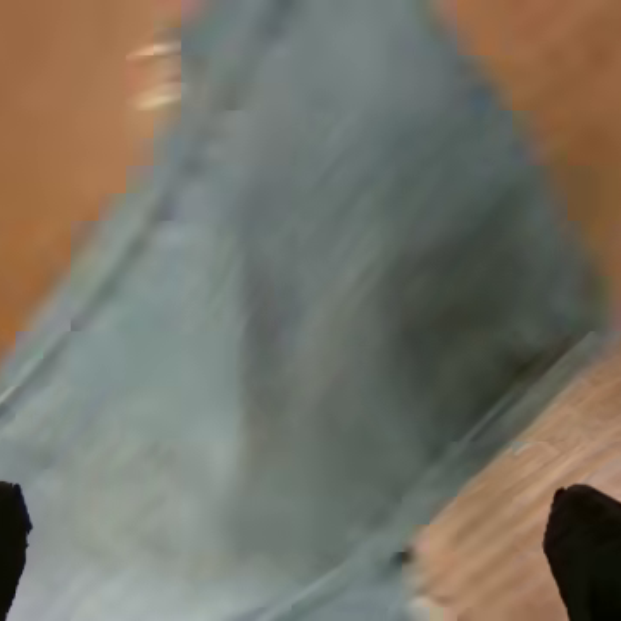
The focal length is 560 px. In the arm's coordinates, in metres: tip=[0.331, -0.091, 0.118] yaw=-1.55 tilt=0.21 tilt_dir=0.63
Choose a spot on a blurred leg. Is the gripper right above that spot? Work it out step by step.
Blurred leg: at (309, 345)
Going straight down, the gripper lands at: (328, 314)
Gap right in the picture ≈ -0.007 m
Gap up in the picture ≈ -0.013 m
Picture right, in the arm's axes = (cos(yaw), sin(yaw)) = (cos(-1.55), sin(-1.55)) = (0.021, -1.000)
Picture up, in the arm's axes = (-sin(yaw), cos(yaw)) = (1.000, 0.021)
Move = gap right × picture right + gap up × picture up = -0.007 × (0.021, -1.000) + (-0.013) × (1.000, 0.021) = (-0.013, 0.007) m
New position = tip + move = (0.331, -0.091) + (-0.013, 0.007) = (0.318, -0.084) m
Length of the move = √((-0.013)² + 0.007²) = 0.015 m
Lined up (within 0.02 m)? 0.015 < 0.02, so yes
